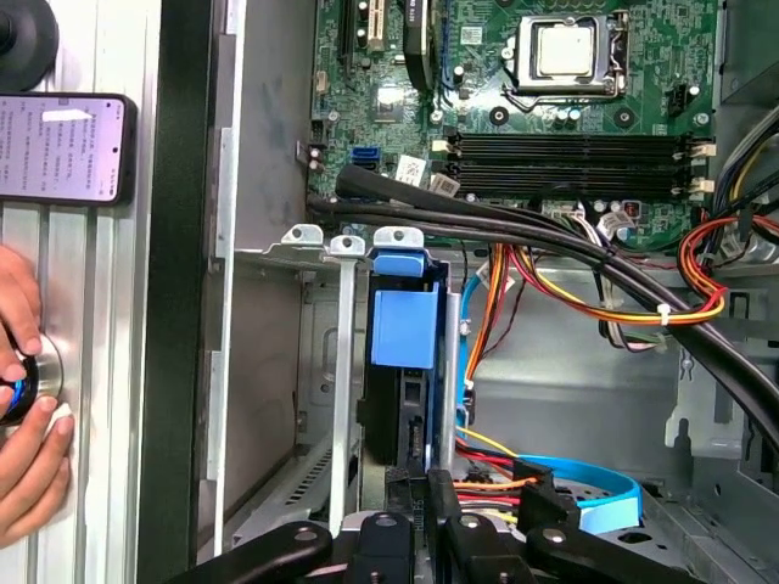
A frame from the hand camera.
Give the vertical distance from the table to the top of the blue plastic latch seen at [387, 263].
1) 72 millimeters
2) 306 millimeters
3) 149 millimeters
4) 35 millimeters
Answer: 3)
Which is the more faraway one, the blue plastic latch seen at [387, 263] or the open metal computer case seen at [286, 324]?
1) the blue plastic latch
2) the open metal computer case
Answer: 2)
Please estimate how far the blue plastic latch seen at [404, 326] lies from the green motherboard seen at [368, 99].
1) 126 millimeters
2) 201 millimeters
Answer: 2)
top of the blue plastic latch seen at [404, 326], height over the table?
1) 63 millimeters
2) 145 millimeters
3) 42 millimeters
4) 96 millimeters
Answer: 2)
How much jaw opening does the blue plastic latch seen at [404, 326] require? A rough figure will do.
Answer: 21 millimeters
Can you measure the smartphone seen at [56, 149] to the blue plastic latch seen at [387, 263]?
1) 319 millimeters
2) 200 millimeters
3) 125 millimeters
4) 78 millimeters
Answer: 1)
